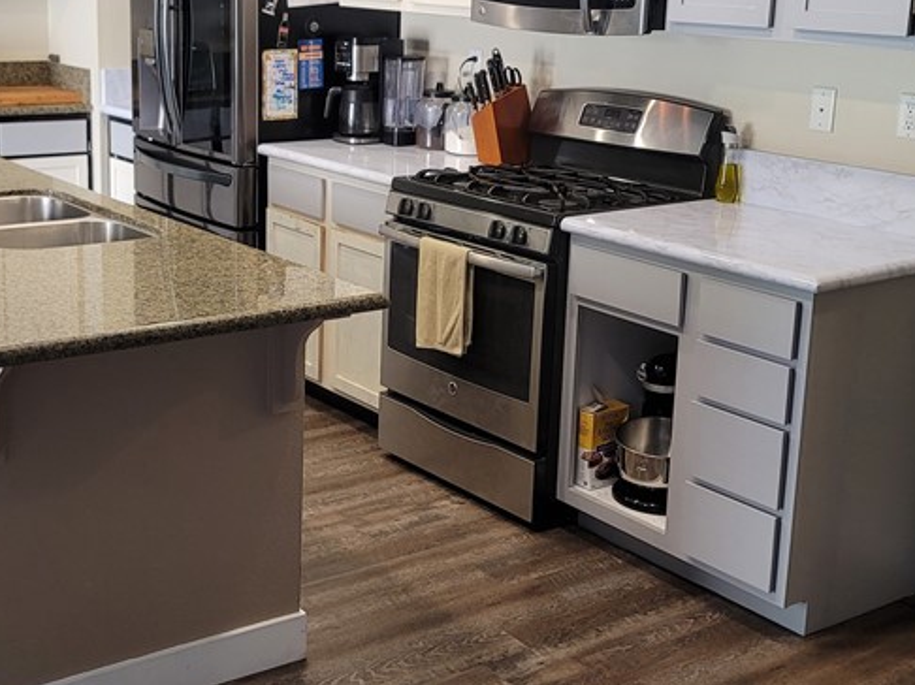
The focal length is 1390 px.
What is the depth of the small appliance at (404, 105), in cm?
520.7
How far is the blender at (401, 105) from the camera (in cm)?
520.7
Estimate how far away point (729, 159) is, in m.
4.034
